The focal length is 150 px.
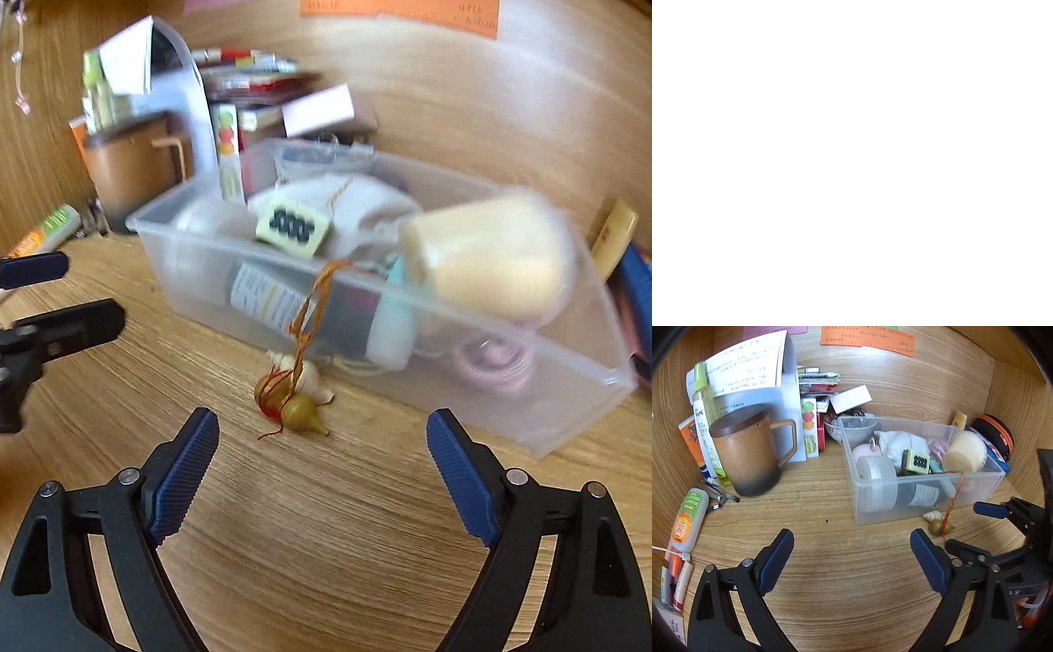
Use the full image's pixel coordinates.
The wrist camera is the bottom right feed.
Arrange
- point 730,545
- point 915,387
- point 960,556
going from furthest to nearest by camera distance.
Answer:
point 915,387, point 730,545, point 960,556

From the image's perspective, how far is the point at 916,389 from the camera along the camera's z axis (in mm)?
301

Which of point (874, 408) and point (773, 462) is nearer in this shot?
point (773, 462)

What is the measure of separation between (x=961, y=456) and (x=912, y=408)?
0.241 meters

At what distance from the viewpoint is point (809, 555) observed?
14.6cm

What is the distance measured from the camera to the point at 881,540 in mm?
166

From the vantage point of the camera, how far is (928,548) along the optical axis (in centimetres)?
8.1

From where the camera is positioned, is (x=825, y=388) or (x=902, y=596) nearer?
(x=902, y=596)

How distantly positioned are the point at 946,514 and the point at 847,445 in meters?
0.143

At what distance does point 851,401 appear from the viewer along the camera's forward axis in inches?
9.68

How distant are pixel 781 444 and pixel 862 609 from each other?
0.781 feet

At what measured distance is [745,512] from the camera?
174 millimetres

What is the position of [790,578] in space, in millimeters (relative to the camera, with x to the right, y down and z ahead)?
(-62, 90, 125)

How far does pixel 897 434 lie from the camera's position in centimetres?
21.5

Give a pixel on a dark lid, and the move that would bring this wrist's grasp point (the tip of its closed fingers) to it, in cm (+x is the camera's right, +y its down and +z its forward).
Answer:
(744, 418), offset (-11.7, -11.0, -0.5)

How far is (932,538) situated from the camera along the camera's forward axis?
167mm

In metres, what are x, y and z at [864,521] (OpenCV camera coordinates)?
(0.014, 0.038, 0.172)

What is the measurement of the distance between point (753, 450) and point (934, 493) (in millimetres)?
218
